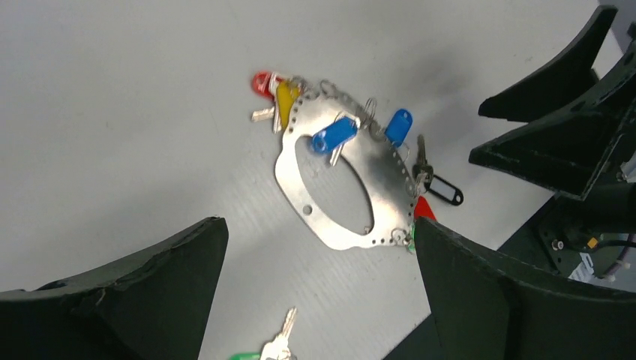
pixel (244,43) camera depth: 12.4in.
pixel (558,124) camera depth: 8.6in.
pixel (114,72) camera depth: 10.9in.
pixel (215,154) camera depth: 11.5in.
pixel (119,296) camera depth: 2.8in.
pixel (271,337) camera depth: 11.4in.
